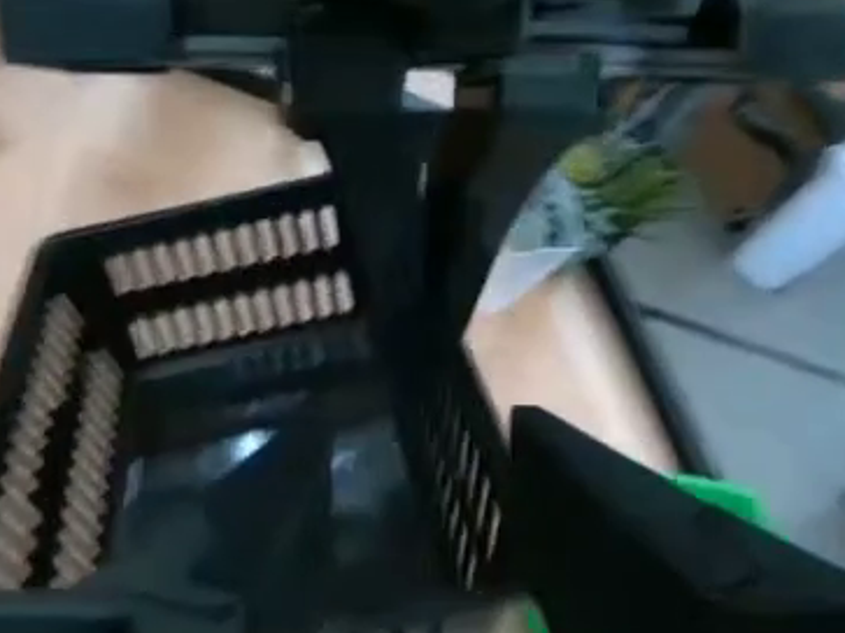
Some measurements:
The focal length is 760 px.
how far ahead along the gripper direction is the basket at (189,345)
Give it in inches.
4.8 inches.
If I wanted my jaws lined up with the basket at (189,345), how far would I slide sideways, in inches?
Left 2.4 inches.
